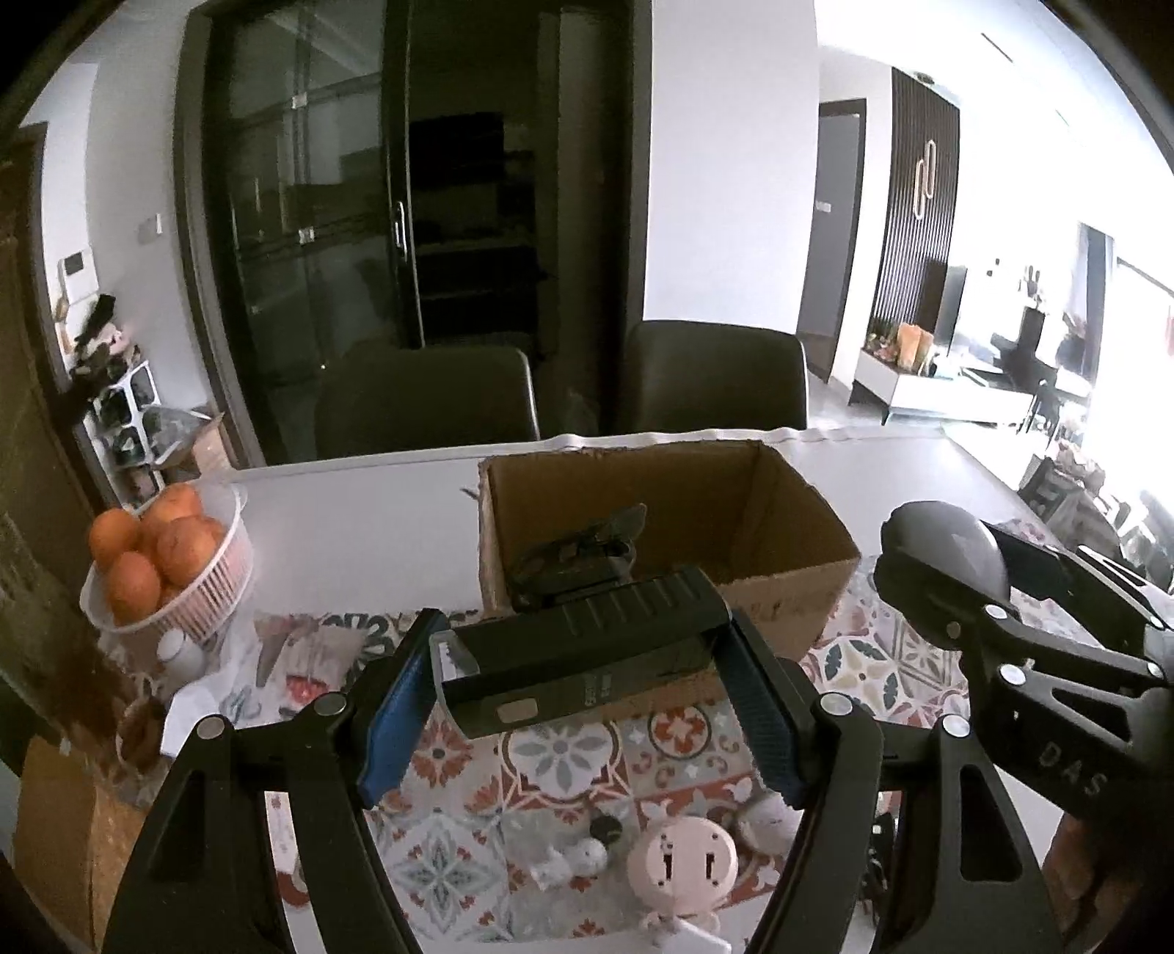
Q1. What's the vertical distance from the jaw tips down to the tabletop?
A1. 0.215 meters.

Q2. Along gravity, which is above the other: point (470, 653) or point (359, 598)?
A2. Point (470, 653).

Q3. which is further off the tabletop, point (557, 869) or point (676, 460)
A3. Point (676, 460).

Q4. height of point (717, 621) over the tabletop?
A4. 0.238 meters.

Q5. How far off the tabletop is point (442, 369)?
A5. 0.092 meters.

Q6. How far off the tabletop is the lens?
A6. 0.322 meters.

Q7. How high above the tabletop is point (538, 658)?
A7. 0.239 meters.

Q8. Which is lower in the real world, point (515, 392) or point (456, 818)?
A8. Point (456, 818).

